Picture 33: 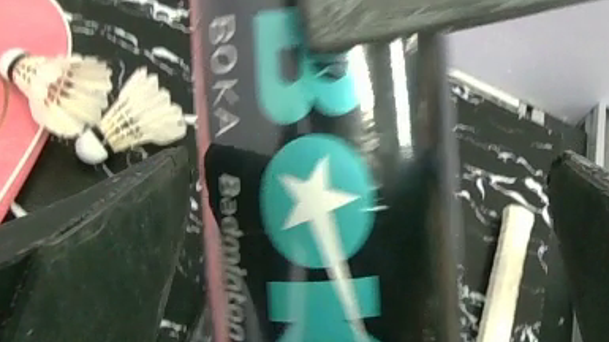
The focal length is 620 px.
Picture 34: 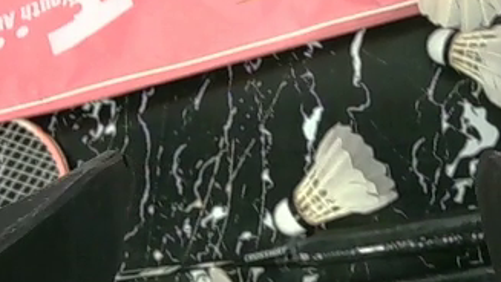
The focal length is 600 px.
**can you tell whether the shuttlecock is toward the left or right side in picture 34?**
right

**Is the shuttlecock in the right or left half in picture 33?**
left

